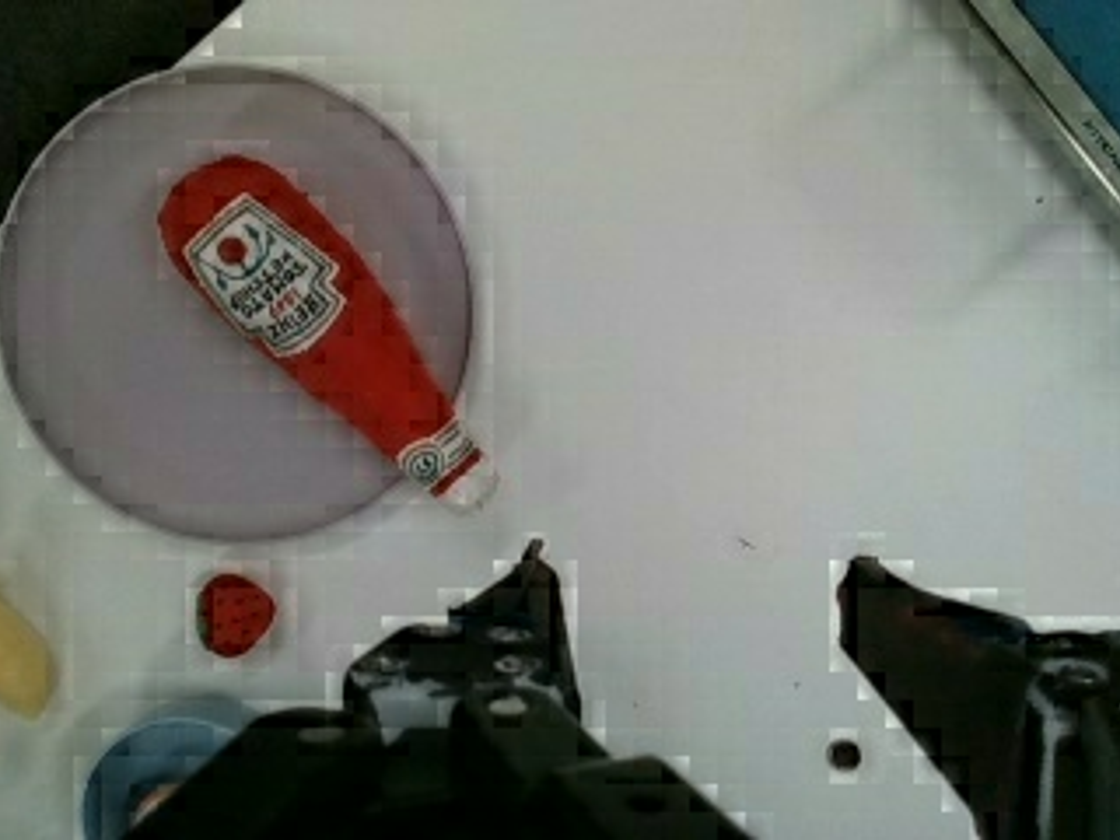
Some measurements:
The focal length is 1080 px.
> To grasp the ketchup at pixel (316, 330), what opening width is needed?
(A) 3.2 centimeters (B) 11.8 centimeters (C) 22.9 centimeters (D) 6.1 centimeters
D
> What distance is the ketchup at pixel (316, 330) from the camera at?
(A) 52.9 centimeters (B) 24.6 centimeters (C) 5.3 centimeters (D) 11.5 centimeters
A
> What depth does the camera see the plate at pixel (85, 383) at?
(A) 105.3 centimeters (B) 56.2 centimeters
B
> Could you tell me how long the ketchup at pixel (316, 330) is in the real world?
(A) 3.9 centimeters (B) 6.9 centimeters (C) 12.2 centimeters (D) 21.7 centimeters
D
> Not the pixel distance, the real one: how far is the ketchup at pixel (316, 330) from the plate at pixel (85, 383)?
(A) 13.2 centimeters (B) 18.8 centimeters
A
